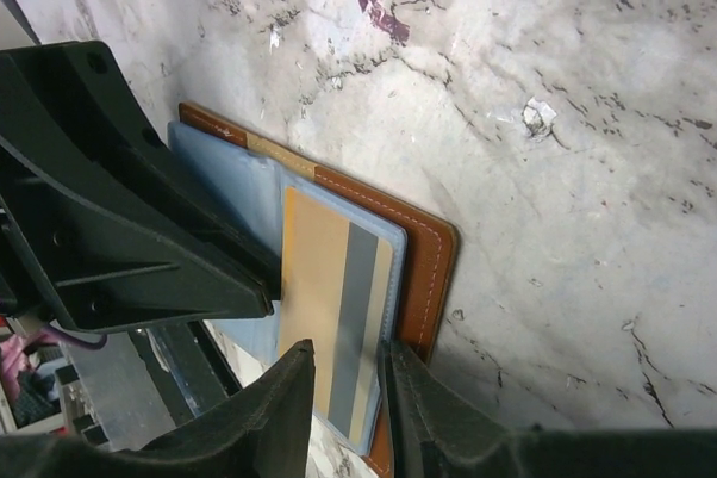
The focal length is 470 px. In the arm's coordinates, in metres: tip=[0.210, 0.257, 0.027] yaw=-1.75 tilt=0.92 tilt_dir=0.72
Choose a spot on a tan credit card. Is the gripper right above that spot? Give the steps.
Tan credit card: at (324, 298)
Spot straight below the gripper: (370, 342)
Error right in the image ≈ -0.023 m
Error up in the image ≈ 0.010 m
Image right, in the arm's axes = (cos(yaw), sin(yaw)) = (cos(-1.75), sin(-1.75)) = (-0.178, -0.984)
Image up, in the arm's axes = (-sin(yaw), cos(yaw)) = (0.984, -0.178)
Move = error right × image right + error up × image up = -0.023 × (-0.178, -0.984) + 0.010 × (0.984, -0.178) = (0.014, 0.021) m
New position = tip + move = (0.210, 0.257) + (0.014, 0.021) = (0.224, 0.278) m
Length of the move = √(0.014² + 0.021²) = 0.025 m
Lined up (within 0.02 m)? 0.025 ≥ 0.02, so no
